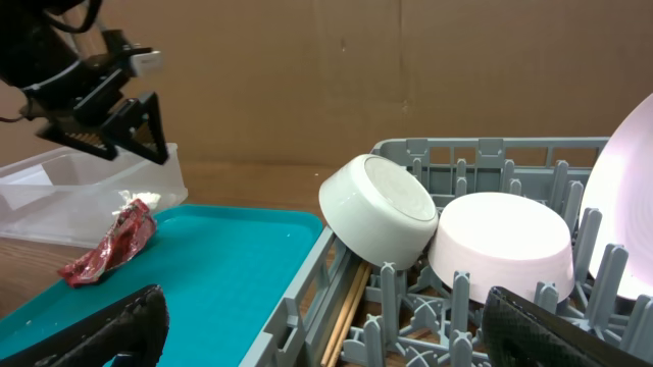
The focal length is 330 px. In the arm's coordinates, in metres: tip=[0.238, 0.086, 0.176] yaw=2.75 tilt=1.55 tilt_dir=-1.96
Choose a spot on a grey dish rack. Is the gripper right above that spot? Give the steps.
Grey dish rack: at (289, 345)
Going straight down, the gripper lands: below the image
Offset right in the image ≈ -0.036 m
Offset up in the image ≈ 0.074 m
Image right, in the arm's axes = (cos(yaw), sin(yaw)) = (cos(2.75), sin(2.75)) = (-0.924, 0.382)
Image up, in the arm's axes = (-sin(yaw), cos(yaw)) = (-0.382, -0.924)
Move = offset right × image right + offset up × image up = -0.036 × (-0.924, 0.382) + 0.074 × (-0.382, -0.924) = (0.005, -0.082) m
Target = tip + move = (0.238, 0.086) + (0.005, -0.082) = (0.243, 0.004) m
Distance to move = √(0.005² + (-0.082)²) = 0.082 m
Lined up (within 0.02 m)? 0.082 ≥ 0.02, so no
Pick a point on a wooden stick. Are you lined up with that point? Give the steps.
Wooden stick: at (345, 309)
Going straight down, the gripper lands: below the image
Offset right in the image ≈ -0.001 m
Offset up in the image ≈ 0.144 m
Image right, in the arm's axes = (cos(yaw), sin(yaw)) = (cos(2.75), sin(2.75)) = (-0.924, 0.382)
Image up, in the arm's axes = (-sin(yaw), cos(yaw)) = (-0.382, -0.924)
Move = offset right × image right + offset up × image up = -0.001 × (-0.924, 0.382) + 0.144 × (-0.382, -0.924) = (-0.054, -0.133) m
Target = tip + move = (0.238, 0.086) + (-0.054, -0.133) = (0.184, -0.047) m
Distance to move = √((-0.054)² + (-0.133)²) = 0.144 m
Lined up (within 0.02 m)? 0.144 ≥ 0.02, so no
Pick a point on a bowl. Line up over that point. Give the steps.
Bowl: at (378, 205)
Going straight down, the gripper lands: below the image
Offset right in the image ≈ 0.035 m
Offset up in the image ≈ 0.163 m
Image right, in the arm's axes = (cos(yaw), sin(yaw)) = (cos(2.75), sin(2.75)) = (-0.924, 0.382)
Image up, in the arm's axes = (-sin(yaw), cos(yaw)) = (-0.382, -0.924)
Move = offset right × image right + offset up × image up = 0.035 × (-0.924, 0.382) + 0.163 × (-0.382, -0.924) = (-0.095, -0.137) m
Target = tip + move = (0.238, 0.086) + (-0.095, -0.137) = (0.143, -0.051) m
Distance to move = √((-0.095)² + (-0.137)²) = 0.167 m
Lined up to begin with (within 0.02 m)? 0.167 ≥ 0.02, so no
